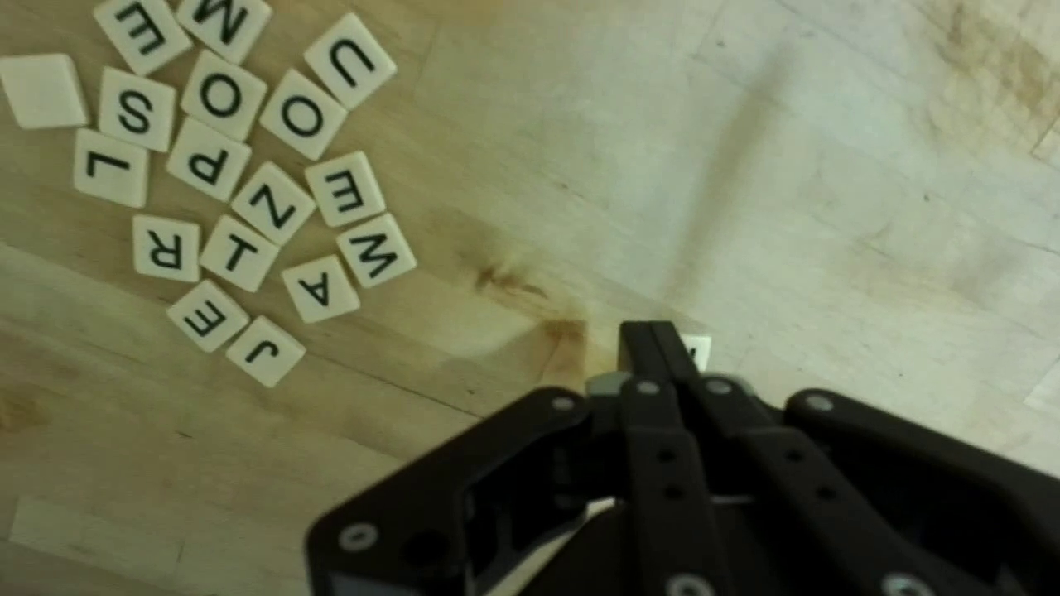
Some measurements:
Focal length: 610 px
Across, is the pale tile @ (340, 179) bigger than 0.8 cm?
yes
